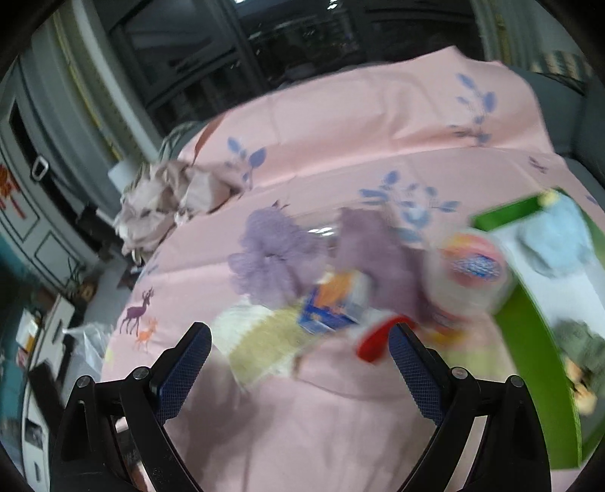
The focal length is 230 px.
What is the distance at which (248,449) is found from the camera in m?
0.171

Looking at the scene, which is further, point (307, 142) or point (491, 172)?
point (307, 142)

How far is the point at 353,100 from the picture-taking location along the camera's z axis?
0.421 metres

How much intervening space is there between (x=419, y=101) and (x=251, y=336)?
559 millimetres

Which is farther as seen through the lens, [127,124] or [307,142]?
[127,124]

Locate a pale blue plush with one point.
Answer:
(560, 242)

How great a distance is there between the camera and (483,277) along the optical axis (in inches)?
4.47

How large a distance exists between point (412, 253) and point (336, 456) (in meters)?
0.205

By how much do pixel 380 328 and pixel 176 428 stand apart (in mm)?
264

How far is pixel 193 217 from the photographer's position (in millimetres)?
538

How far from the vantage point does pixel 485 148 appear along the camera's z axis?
1.151 feet

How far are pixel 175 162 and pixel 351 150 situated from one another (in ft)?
1.379

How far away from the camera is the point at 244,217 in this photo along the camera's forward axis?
1.478 feet

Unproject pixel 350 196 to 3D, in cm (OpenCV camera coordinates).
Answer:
(8.5, -10.8, 38.4)

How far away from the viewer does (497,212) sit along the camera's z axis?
0.174m

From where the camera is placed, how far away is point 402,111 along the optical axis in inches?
16.04

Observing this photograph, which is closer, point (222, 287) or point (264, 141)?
point (222, 287)

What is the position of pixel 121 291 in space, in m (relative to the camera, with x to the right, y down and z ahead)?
(-1.223, 0.219, 1.244)
